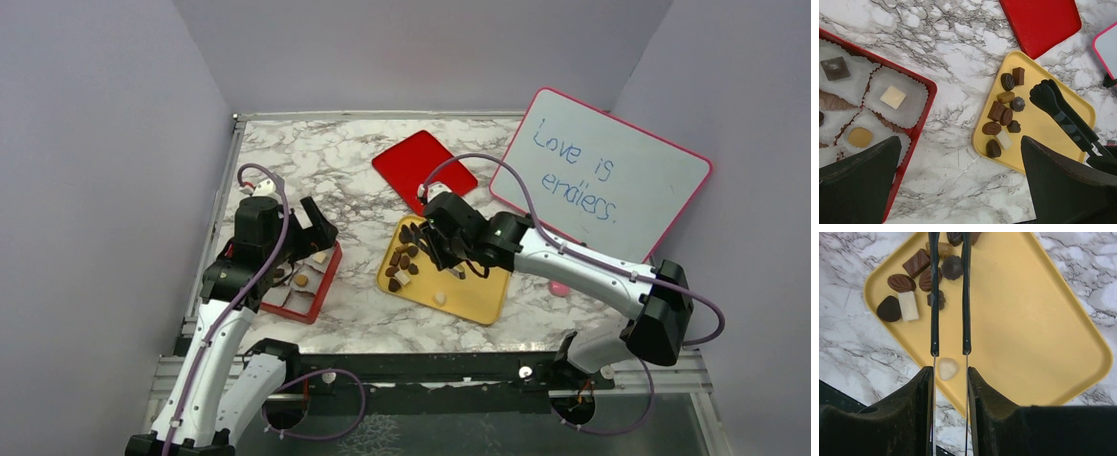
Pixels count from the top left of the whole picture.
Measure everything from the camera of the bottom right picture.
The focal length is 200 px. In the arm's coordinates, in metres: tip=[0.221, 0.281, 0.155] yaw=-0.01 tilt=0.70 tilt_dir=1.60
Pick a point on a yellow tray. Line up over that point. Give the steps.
Yellow tray: pixel (1038, 325)
Spot straight below the gripper: (958, 341)
Offset right in the picture ≈ 0.111 m
Offset up in the picture ≈ 0.021 m
Picture right, in the arm's axes = (cos(yaw), sin(yaw)) = (cos(-0.01), sin(-0.01)) = (1.000, -0.010)
Picture up, in the arm's axes = (-sin(yaw), cos(yaw)) = (0.010, 1.000)
Move = offset right · picture right + offset up · picture up = 0.111 · (1.000, -0.010) + 0.021 · (0.010, 1.000) = (0.111, 0.020) m
Goal = tip + move = (0.221, 0.281) + (0.111, 0.020) = (0.332, 0.301) m
Length of the move = √(0.111² + 0.020²) = 0.113 m
Lined up before moving (within 0.02 m)? 0.113 ≥ 0.02, so no
